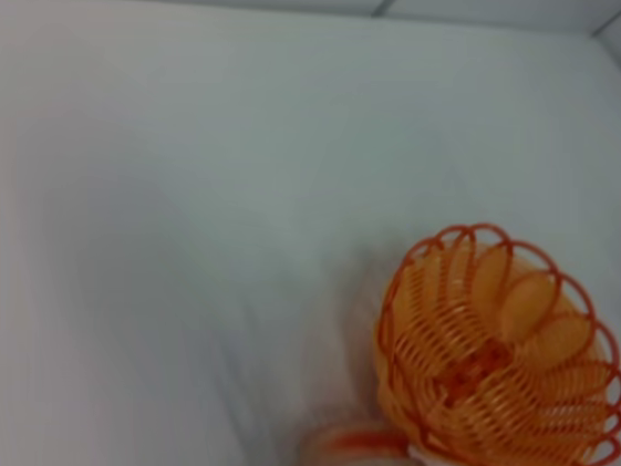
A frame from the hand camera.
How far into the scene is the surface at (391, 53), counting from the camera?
It's 52.8cm away.
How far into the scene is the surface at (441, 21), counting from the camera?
It's 60.3cm away.
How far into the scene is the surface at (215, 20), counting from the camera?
It's 42.5cm away.
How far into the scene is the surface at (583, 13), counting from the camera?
It's 73.5cm away.
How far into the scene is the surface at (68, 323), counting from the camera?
It's 26.9cm away.
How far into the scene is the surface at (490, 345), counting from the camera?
It's 38.4cm away.
